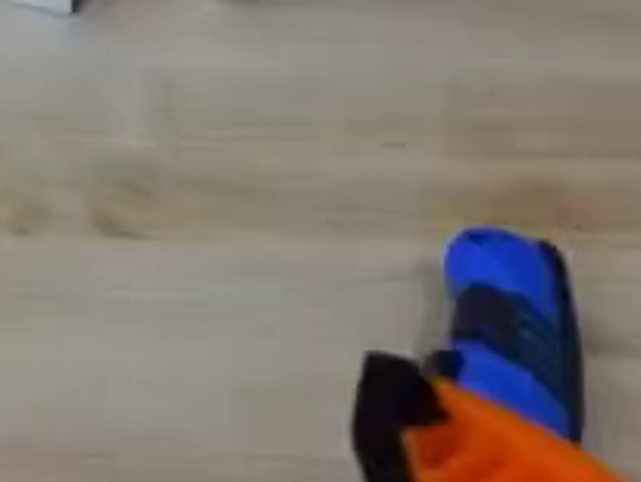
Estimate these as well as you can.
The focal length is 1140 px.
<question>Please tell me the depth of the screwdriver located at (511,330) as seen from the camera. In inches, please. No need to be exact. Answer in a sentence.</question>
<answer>The estimated depth of the screwdriver located at (511,330) from the camera is 16 inches.</answer>
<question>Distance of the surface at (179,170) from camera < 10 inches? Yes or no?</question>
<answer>no</answer>
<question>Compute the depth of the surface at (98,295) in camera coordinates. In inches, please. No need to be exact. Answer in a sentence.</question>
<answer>The surface at (98,295) lies at roughly 17 inches from the camera.</answer>
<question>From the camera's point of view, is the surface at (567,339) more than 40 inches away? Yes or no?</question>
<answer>no</answer>
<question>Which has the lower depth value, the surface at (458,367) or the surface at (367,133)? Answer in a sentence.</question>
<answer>Of the surface at (458,367) and the surface at (367,133), nearest the camera position is the surface at (458,367).</answer>
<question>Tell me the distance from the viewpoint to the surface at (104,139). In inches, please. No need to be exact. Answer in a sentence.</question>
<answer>The surface at (104,139) lies at roughly 19 inches from the camera.</answer>
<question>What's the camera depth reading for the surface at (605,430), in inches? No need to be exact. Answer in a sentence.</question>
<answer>In this image, the depth of the surface at (605,430) is roughly 17 inches.</answer>
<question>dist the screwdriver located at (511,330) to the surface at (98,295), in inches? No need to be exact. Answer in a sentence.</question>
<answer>As the crow flies, the screwdriver located at (511,330) to the surface at (98,295) is 6 inches.</answer>
